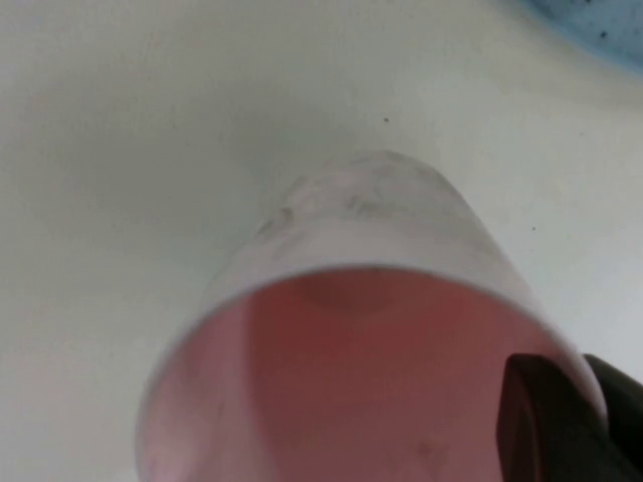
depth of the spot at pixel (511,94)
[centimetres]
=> ~20.0 cm
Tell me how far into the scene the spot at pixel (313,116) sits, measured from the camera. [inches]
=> ~7.8 in
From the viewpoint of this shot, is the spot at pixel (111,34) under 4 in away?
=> no
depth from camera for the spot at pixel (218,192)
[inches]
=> ~7.9 in
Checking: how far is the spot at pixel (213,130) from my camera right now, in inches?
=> ~7.7 in
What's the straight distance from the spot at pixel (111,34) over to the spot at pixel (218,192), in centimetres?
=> ~5.8 cm
